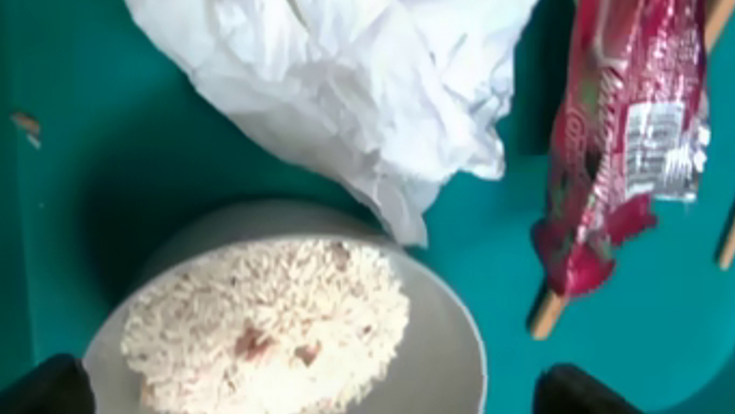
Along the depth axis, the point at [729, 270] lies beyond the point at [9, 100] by 3.7 in.
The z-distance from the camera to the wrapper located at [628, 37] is 6.9 in.
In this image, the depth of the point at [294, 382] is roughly 9.3 in.
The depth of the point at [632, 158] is 8.4 in.
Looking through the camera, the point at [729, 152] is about 10.2 in away.
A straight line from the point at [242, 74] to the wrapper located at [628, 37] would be 3.9 in long.
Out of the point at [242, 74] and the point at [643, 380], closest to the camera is the point at [242, 74].
